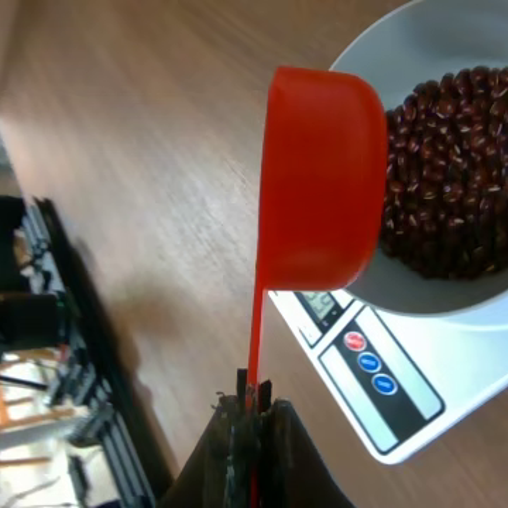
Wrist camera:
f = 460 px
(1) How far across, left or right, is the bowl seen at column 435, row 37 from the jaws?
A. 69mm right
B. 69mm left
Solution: A. 69mm right
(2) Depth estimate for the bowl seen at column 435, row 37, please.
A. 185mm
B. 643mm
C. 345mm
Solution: A. 185mm
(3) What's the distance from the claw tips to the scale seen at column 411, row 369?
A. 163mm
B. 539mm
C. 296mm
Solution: A. 163mm
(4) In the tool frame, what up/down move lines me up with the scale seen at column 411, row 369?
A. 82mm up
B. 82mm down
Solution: B. 82mm down
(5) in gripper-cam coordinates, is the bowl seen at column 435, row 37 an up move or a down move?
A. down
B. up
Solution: B. up
